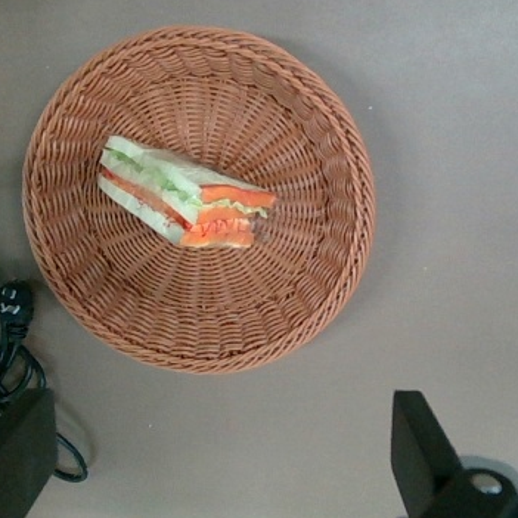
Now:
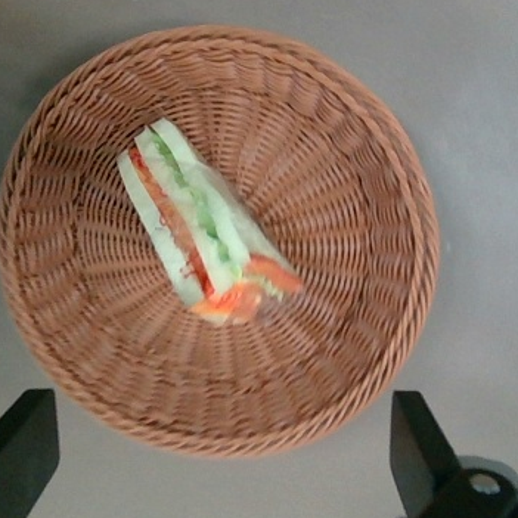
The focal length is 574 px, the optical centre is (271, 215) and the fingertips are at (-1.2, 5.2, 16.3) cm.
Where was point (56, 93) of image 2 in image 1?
[29, 160]
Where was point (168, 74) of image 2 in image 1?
[95, 103]
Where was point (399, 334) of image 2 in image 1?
[357, 191]
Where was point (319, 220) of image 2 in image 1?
[260, 143]
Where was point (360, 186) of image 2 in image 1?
[276, 101]
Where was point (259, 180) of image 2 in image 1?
[201, 140]
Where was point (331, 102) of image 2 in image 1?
[212, 54]
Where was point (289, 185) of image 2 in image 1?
[225, 130]
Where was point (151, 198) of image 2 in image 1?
[127, 192]
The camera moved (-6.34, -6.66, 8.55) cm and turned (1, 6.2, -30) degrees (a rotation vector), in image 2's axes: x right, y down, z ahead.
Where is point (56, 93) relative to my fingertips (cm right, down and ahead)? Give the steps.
Match in image 1: (29, 160)
Lens distortion: small
With the camera's turn undone = (29, 160) rotated by (-1, -6.2, 30) degrees = (17, 32)
Parallax in y = 32 - 93 = -61 px
Pixels from centre = 32 - 215 = -183 px
Depth = (focal length · move down - pixels from centre · move ahead) / parallax = (574 · (-6.66) - (-183) · 8.55) / (-61) = (-3822.84 - (-1564.65)) / (-61) = -2258.19 / (-61) = 37.0 cm
Right of the camera = (x - centre x) · depth / focal length = (56 - 271) · 37.0 / 574 = -13.9 cm
Down from the camera = (y - centre y) · depth / focal length = (93 - 215) · 37.0 / 574 = -7.9 cm
From the fingertips = (right, down, depth) - fingertips = (-13.9, -7.9, 37.0) - (-1.2, 5.2, 16.3) = (-12.7, -13.1, 20.7) cm
Between the fingers? no
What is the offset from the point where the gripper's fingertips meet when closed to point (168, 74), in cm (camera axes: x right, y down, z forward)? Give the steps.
Match in image 1: (95, 103)
Lens distortion: small
With the camera's turn undone = (95, 103) rotated by (-1, -6.2, 30) degrees = (109, 18)
Parallax in x = 109 - 168 = -59 px
Pixels from centre = 109 - 271 = -162 px
Depth = (focal length · move right - pixels from centre · move ahead) / parallax = (574 · (-6.34) - (-162) · 8.55) / (-59) = (-3639.16 - (-1385.1)) / (-59) = -2254.06 / (-59) = 38.2 cm
Right of the camera = (x - centre x) · depth / focal length = (168 - 271) · 38.2 / 574 = -6.9 cm
Down from the camera = (y - centre y) · depth / focal length = (74 - 215) · 38.2 / 574 = -9.4 cm
From the fingertips = (right, down, depth) - fingertips = (-6.9, -9.4, 38.2) - (-1.2, 5.2, 16.3) = (-5.7, -14.6, 21.9) cm
Between the fingers? no
